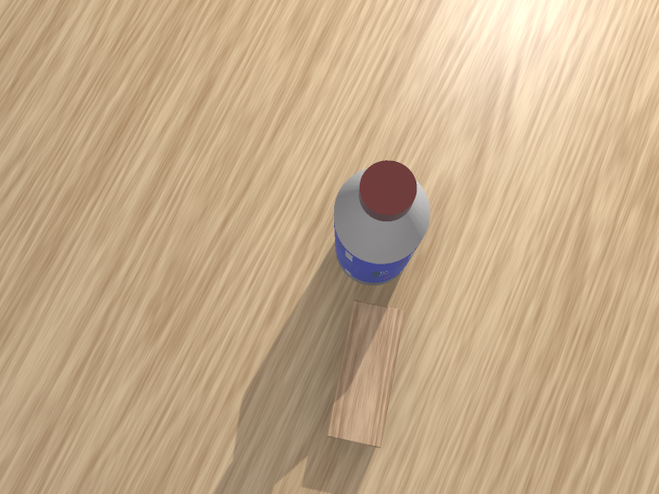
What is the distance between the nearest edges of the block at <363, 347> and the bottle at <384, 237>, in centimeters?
around 1.7 cm

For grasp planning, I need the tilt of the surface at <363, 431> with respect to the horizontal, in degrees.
around 0°

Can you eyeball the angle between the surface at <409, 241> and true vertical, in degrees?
around 27°

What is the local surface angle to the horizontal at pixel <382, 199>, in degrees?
around 0°

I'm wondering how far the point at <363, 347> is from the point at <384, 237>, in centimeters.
around 11.0 cm

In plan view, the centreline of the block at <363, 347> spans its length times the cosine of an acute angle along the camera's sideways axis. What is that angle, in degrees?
around 78°

